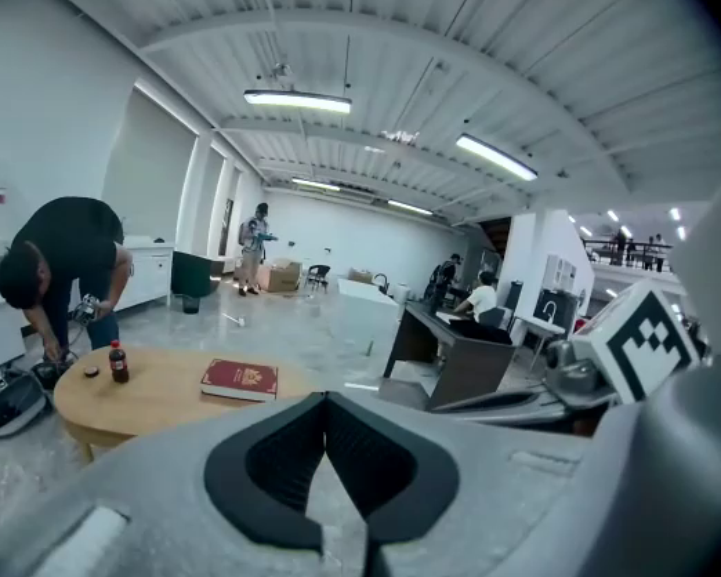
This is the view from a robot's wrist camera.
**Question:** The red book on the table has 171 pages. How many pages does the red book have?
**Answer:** The red book has 171 pages.

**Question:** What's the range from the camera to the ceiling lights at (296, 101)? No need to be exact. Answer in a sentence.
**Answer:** I'd say 1.7m.

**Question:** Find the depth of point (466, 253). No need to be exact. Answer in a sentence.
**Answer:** Its depth is about 5.4m.

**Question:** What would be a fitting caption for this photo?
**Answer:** A gripper's view of people at work in a bright, white-walled room.

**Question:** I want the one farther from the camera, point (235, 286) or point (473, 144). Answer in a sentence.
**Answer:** The farther one is point (235, 286).

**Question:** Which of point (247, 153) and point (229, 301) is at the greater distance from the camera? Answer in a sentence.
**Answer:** Point (247, 153), it's more distant.

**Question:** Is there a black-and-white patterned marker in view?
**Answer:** Yes, there is.

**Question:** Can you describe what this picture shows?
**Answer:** Beyond a gripper's dark fingers, a wooden table holds a red book and a bottle of dark liquid, while several people sit, stand or bend over in a large white room.

